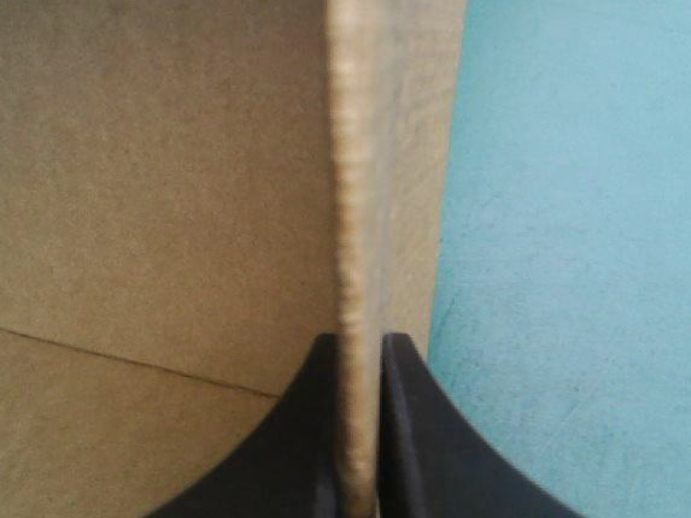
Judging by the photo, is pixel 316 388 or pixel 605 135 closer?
pixel 316 388

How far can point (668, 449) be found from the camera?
0.319m

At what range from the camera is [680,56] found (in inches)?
15.43

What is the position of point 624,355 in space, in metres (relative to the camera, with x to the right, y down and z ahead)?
(0.155, 0.054, 0.337)

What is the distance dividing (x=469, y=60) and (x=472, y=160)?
0.081 meters

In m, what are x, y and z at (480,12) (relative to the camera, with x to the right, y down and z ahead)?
(0.099, -0.182, 0.428)

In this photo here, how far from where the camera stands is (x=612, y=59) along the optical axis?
0.398m

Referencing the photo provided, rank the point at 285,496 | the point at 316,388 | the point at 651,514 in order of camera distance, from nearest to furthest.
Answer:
1. the point at 285,496
2. the point at 316,388
3. the point at 651,514

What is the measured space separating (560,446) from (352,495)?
0.891 ft

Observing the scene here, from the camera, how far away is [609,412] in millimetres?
329

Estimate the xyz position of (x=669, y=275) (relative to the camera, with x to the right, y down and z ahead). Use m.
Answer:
(0.188, 0.009, 0.347)

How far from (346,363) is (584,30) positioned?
404 millimetres

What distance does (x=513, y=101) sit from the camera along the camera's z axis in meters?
0.397

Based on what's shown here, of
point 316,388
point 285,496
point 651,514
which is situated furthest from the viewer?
point 651,514

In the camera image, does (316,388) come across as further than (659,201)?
No

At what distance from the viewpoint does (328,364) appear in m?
0.104

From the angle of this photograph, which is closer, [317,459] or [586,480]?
[317,459]

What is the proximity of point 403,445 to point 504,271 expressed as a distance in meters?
0.293

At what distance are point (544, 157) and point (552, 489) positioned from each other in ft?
0.645

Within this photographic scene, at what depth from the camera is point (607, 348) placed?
0.339 m

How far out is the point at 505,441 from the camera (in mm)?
331

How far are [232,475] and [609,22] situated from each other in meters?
0.435

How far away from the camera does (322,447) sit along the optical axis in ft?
0.263
